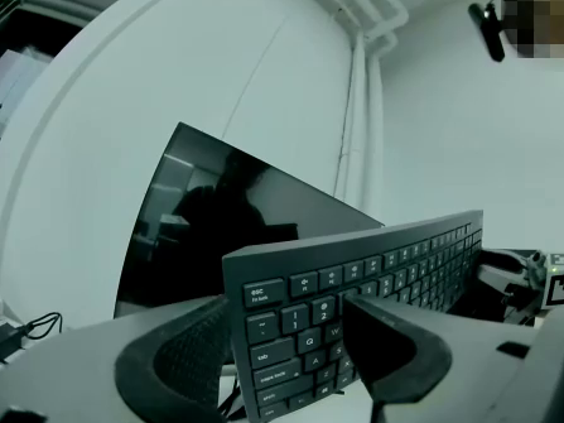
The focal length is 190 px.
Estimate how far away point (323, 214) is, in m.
0.427
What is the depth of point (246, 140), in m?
0.599
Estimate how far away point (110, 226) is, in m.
0.352
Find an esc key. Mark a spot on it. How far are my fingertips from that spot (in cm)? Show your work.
Where the fingertips would meet: at (299, 294), depth ≈ 11.0 cm
Esc key: at (260, 294), depth ≈ 8.6 cm
Forward = object depth − fingertip depth = 8.6 − 11.0 = -2.4 cm
Right of the fingertips ≈ -2.0 cm
Down from the fingertips ≈ -1.1 cm
Distance = √(forward² + right² + down²) = √((-2.4)² + (-2.0)² + (-1.1)²) = 3.3 cm
